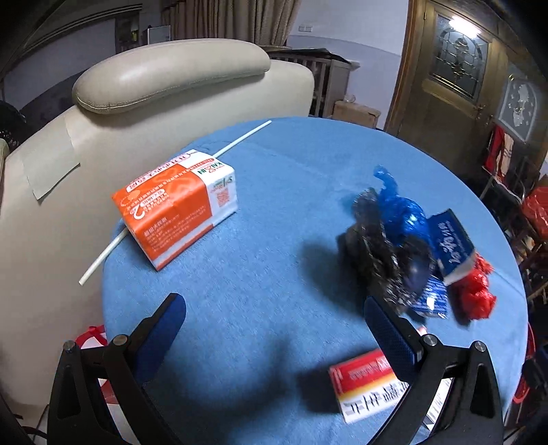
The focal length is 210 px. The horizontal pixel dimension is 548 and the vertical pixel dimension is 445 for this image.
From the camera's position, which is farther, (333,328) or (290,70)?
(290,70)

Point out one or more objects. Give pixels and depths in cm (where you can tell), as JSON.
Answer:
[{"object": "sofa headrest", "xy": [164, 75], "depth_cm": 25.8}, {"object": "tabletop", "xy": [274, 205], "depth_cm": 28.4}, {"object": "door glass", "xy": [459, 51]}]

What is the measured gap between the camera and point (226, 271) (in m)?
0.214

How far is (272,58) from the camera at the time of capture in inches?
59.72

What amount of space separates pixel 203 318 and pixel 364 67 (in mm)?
2655

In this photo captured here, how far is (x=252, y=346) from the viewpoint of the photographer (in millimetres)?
165

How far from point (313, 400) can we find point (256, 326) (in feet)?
0.284

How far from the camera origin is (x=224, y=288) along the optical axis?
0.658 ft

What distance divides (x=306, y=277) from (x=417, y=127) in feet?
8.552

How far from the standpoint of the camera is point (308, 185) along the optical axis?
0.323 meters

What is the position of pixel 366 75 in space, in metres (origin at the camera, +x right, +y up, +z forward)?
(1.057, 1.791, 1.679)

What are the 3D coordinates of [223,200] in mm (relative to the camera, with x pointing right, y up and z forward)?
(-56, 39, 233)

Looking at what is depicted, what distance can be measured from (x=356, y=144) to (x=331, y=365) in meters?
0.485

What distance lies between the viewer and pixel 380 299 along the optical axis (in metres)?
0.095

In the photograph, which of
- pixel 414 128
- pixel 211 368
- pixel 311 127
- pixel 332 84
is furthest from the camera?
pixel 414 128

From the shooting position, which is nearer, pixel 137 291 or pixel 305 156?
pixel 137 291

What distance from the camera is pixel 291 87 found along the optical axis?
621 mm

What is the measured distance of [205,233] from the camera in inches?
9.57
